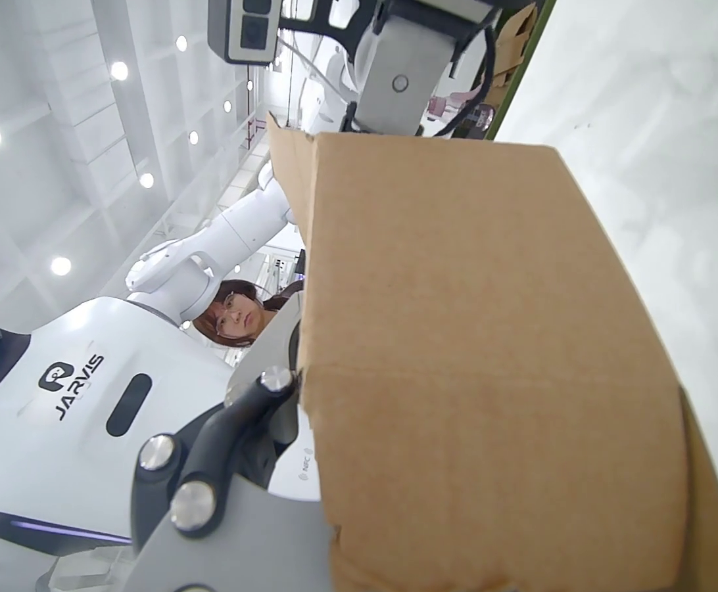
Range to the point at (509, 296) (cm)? around 7.3 cm
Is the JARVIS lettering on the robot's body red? No, it's black.
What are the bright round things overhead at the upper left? Ceiling lights
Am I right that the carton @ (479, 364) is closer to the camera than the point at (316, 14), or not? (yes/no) yes
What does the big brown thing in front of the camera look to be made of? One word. Cardboard
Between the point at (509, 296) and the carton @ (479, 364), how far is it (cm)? around 1.8 cm
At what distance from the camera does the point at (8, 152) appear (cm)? around 283.7 cm
